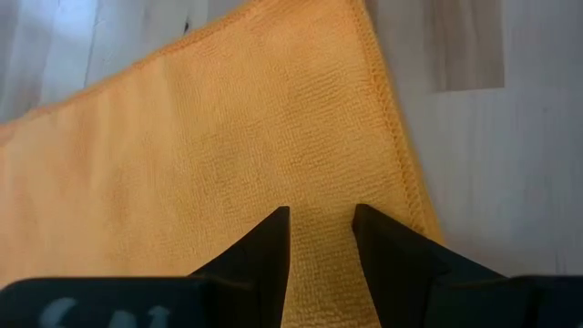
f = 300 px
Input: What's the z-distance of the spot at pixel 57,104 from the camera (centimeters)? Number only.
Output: 18.8
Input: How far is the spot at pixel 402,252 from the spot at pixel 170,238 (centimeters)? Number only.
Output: 11.2
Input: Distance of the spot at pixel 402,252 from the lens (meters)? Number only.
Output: 0.069
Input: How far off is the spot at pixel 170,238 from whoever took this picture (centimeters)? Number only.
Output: 14.1
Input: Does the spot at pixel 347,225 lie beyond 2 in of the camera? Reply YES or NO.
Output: YES
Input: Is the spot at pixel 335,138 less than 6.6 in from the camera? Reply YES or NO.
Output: YES
